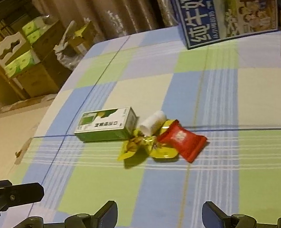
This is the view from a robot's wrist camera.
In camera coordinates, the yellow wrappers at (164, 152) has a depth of 34 cm.
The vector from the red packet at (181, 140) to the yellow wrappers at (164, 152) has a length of 3 cm.
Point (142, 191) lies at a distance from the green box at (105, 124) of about 15 cm.
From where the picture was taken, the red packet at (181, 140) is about 33 cm away.
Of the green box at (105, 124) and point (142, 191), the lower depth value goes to point (142, 191).
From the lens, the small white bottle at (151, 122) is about 37 cm away.
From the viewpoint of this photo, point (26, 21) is 169 cm away.
